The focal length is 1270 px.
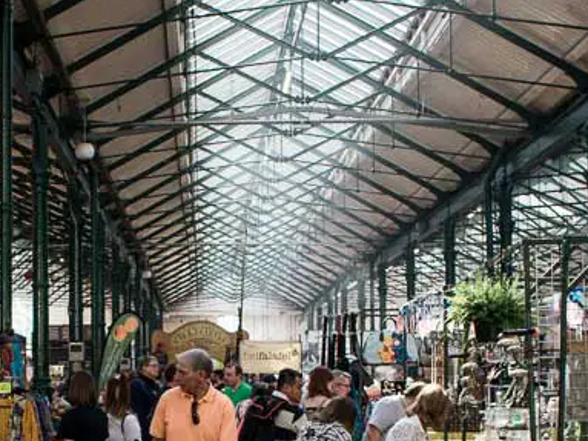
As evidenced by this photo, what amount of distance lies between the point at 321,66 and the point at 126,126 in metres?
3.31

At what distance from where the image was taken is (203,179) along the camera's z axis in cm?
2903

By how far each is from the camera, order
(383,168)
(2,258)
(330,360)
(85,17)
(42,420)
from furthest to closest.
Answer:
(383,168)
(330,360)
(85,17)
(2,258)
(42,420)

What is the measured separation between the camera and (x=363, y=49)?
19.3 metres

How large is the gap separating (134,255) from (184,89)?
1909 centimetres

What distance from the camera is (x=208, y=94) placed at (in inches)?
835

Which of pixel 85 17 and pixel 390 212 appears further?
pixel 390 212

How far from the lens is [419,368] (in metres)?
14.8

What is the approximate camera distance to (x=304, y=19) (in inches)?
733

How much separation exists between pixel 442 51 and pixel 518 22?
7.89 feet

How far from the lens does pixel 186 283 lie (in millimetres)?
57517

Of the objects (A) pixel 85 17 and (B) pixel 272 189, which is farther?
(B) pixel 272 189

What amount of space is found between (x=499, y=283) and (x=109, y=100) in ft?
29.8

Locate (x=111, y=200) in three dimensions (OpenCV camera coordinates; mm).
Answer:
(-3915, -422, 27530)

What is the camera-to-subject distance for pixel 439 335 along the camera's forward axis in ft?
41.3

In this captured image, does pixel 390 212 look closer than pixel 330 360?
No

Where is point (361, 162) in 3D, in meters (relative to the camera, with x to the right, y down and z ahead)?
(1.39, -1.19, 26.07)

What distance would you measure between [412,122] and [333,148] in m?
7.84

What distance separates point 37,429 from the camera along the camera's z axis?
917 centimetres

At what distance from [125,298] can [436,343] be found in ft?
77.6

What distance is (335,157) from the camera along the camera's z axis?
26.6 meters

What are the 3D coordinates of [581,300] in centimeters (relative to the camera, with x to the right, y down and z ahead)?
(180, 50, 791)

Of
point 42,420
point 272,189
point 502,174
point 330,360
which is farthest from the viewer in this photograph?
point 272,189
